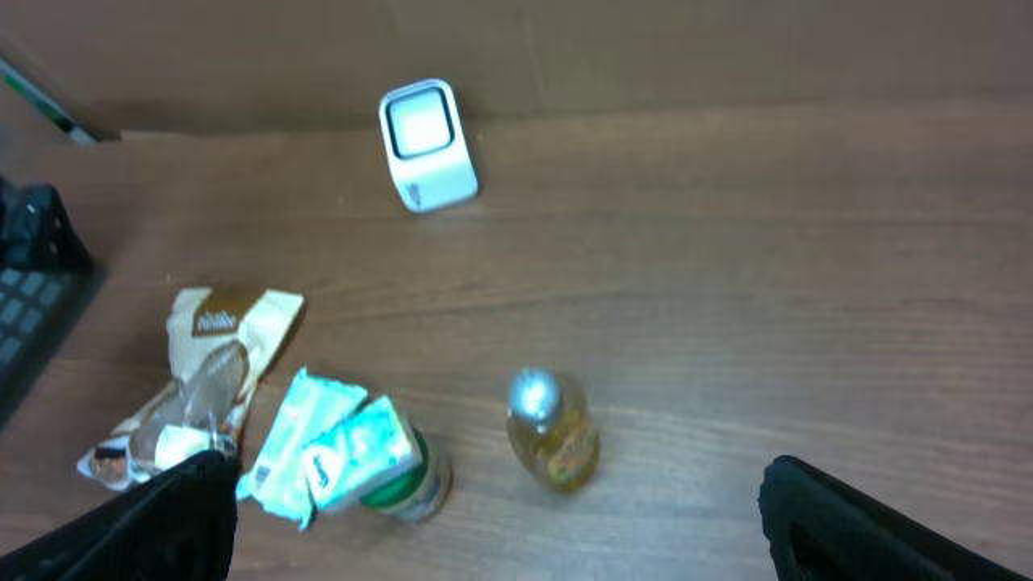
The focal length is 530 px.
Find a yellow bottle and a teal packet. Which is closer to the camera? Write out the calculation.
Yellow bottle: at (554, 436), depth ≈ 32.4 cm
Teal packet: at (325, 401), depth ≈ 48.4 cm
Comparison: 32.4 < 48.4
Closer to the camera: yellow bottle
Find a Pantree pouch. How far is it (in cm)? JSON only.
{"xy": [228, 325], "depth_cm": 54.0}
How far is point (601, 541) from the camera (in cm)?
40.0
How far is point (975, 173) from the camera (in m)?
0.493
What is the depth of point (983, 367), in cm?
40.5
